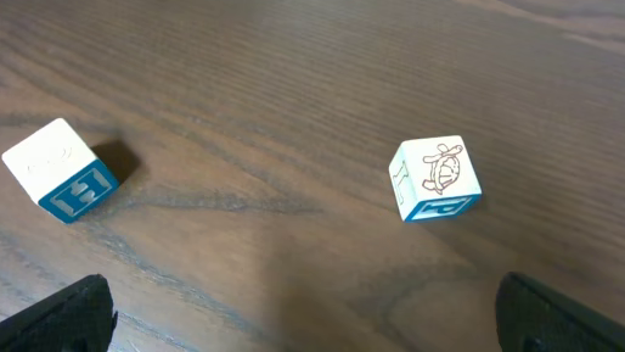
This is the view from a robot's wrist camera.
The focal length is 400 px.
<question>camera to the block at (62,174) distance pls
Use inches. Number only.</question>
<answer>6.6</answer>
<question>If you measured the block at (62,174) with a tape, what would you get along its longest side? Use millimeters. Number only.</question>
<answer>41</answer>
